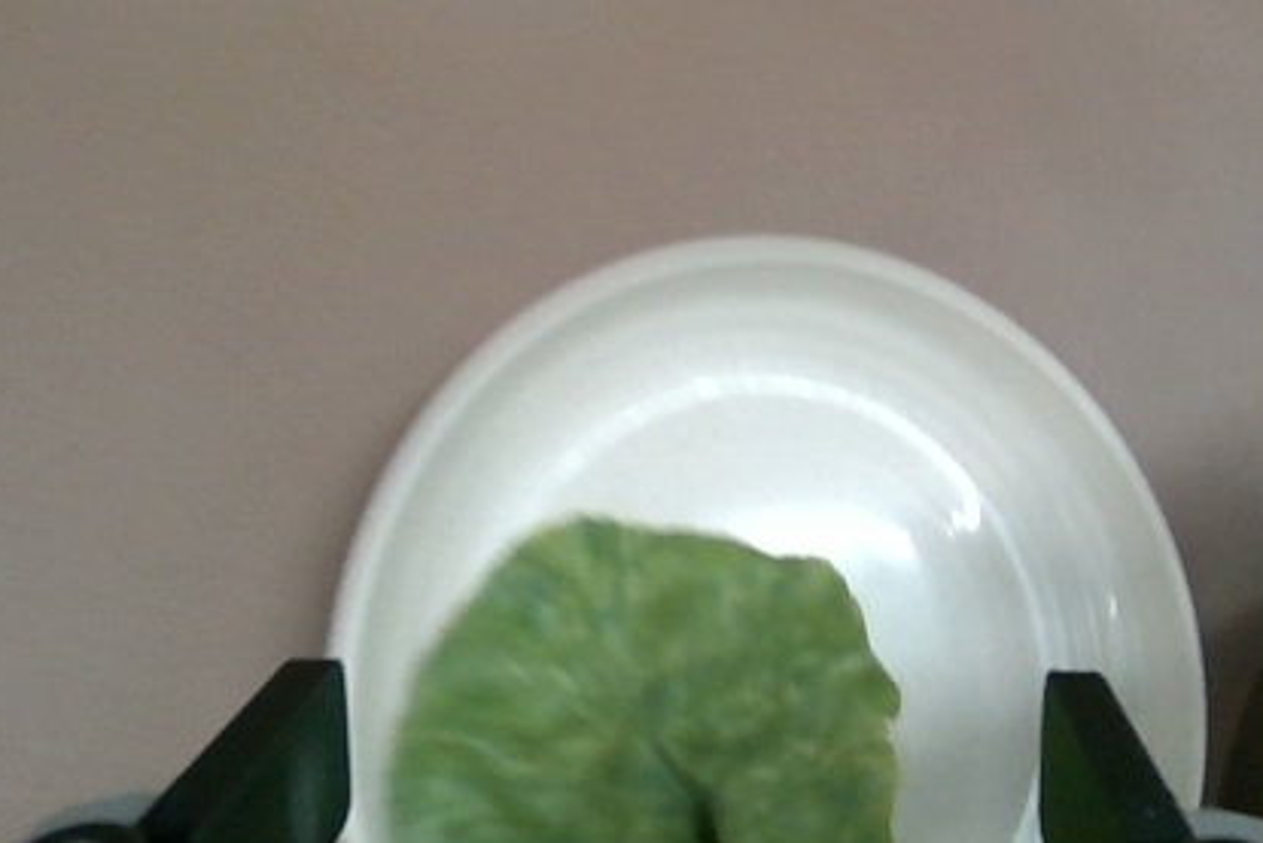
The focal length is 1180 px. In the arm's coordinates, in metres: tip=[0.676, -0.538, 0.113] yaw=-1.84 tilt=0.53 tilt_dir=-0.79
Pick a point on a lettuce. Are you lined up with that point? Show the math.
Lettuce: pixel (658, 759)
Spot straight below the gripper: (598, 732)
Offset right in the picture ≈ 0.013 m
Offset up in the picture ≈ -0.005 m
Picture right, in the arm's axes = (cos(yaw), sin(yaw)) = (cos(-1.84), sin(-1.84)) = (-0.266, -0.964)
Picture up, in the arm's axes = (-sin(yaw), cos(yaw)) = (0.964, -0.266)
Move = offset right × picture right + offset up × picture up = 0.013 × (-0.266, -0.964) + (-0.005) × (0.964, -0.266) = (-0.008, -0.011) m
Goal = tip + move = (0.676, -0.538) + (-0.008, -0.011) = (0.668, -0.549) m
Distance to move = √((-0.008)² + (-0.011)²) = 0.014 m
Lined up (within 0.02 m)? 0.014 < 0.02, so yes
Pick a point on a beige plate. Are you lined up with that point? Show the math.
Beige plate: pixel (795, 327)
Spot straight below the gripper: (598, 732)
Offset right in the picture ≈ 0.046 m
Offset up in the picture ≈ 0.095 m
Picture right, in the arm's axes = (cos(yaw), sin(yaw)) = (cos(-1.84), sin(-1.84)) = (-0.266, -0.964)
Picture up, in the arm's axes = (-sin(yaw), cos(yaw)) = (0.964, -0.266)
Move = offset right × picture right + offset up × picture up = 0.046 × (-0.266, -0.964) + 0.095 × (0.964, -0.266) = (0.079, -0.070) m
Goal = tip + move = (0.676, -0.538) + (0.079, -0.070) = (0.755, -0.608) m
Distance to move = √(0.079² + (-0.070)²) = 0.106 m
Lined up (within 0.02 m)? 0.106 ≥ 0.02, so no
